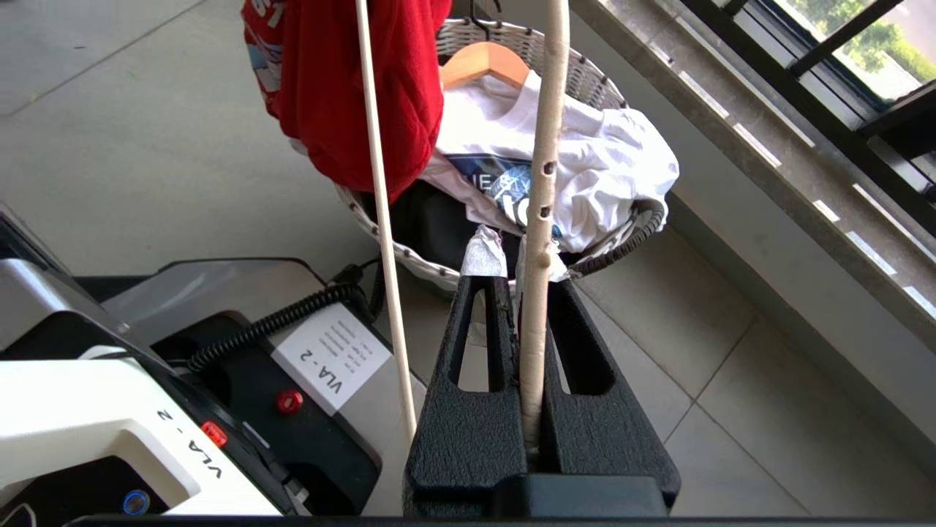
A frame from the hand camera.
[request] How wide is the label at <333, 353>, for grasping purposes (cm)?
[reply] roughly 9.8 cm
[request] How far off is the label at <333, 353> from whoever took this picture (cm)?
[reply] roughly 55.6 cm
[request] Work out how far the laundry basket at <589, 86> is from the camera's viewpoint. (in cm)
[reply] roughly 62.0 cm
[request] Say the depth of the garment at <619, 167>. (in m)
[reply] roughly 0.548 m
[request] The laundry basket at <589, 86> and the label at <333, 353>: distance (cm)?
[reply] roughly 46.7 cm
